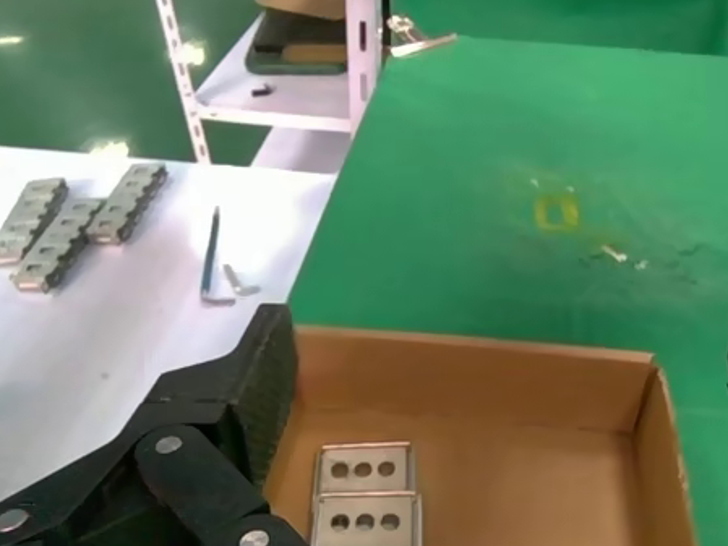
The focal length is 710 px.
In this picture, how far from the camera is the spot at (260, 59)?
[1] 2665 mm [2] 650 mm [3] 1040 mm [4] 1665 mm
[4] 1665 mm
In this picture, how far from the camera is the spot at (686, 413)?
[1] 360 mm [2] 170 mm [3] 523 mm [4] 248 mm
[1] 360 mm
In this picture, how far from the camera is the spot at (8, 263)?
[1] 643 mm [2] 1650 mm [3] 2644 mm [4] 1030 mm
[1] 643 mm
